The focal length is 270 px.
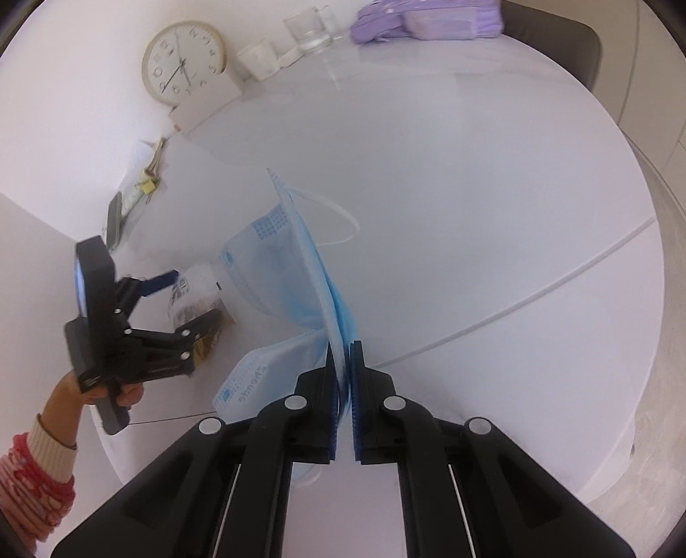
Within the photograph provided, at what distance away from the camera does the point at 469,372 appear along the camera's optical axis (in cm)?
18.4

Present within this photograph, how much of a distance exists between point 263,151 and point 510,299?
387 mm

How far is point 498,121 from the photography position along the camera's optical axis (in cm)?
25.2

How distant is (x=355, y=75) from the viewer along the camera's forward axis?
1.272ft

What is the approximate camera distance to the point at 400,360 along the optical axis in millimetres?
207

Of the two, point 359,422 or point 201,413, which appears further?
point 201,413

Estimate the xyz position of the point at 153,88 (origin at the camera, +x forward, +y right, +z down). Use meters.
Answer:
(0.479, -0.523, -0.528)

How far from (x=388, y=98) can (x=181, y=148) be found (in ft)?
1.731

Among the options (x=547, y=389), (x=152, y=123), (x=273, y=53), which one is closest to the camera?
(x=547, y=389)

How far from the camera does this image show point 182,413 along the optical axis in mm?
264

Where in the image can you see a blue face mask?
(299,265)

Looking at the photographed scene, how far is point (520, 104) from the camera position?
9.84 inches

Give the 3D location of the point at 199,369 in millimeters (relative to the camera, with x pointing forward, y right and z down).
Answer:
(275, -167, 105)

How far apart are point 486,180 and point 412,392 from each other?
20.9 centimetres

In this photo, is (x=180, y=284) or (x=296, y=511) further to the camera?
(x=180, y=284)

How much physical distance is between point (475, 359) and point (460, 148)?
0.718ft

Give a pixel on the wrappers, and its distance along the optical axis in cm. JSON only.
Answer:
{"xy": [197, 295], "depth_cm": 26.1}

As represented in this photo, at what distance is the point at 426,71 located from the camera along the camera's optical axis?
33.2 centimetres

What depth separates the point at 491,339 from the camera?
0.186 metres
